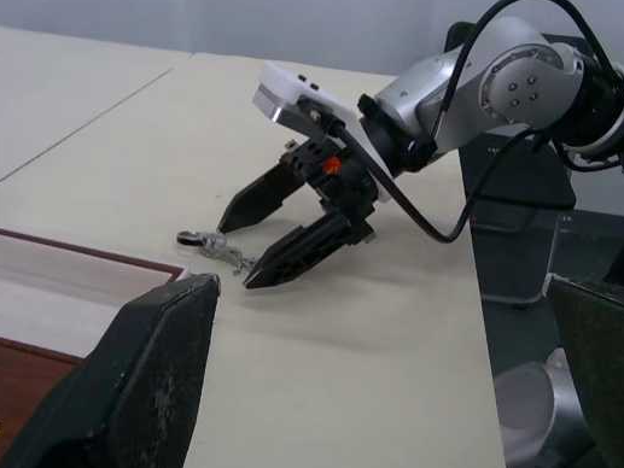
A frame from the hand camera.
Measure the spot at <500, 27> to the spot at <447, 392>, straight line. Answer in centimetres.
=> 22.4 centimetres
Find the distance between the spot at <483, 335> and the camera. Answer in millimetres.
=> 294 millimetres
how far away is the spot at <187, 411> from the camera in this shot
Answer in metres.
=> 0.081 metres
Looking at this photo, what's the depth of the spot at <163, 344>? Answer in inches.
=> 2.8 inches
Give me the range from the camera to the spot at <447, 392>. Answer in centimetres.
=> 25.9 centimetres
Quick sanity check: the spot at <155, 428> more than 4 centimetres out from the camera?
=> yes
